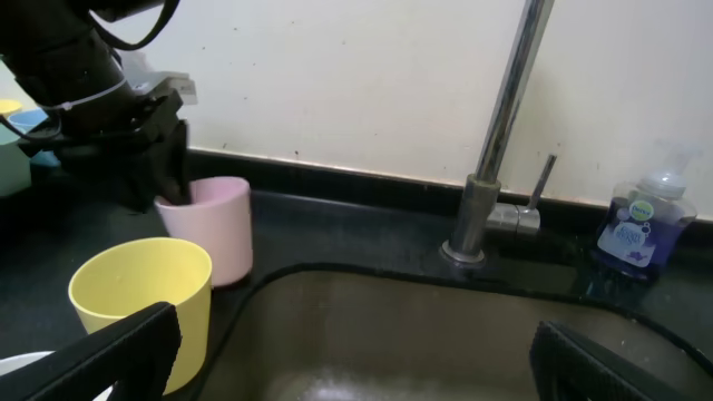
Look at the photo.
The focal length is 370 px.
Which should be considered farther from the gripper's fingertips, the soap bottle @ 650,216 or the pink cup @ 208,222? -> The soap bottle
Which of the two, the faucet @ 484,215 or the yellow cup @ 149,271, is farther from the gripper's fingertips right now? -> The faucet
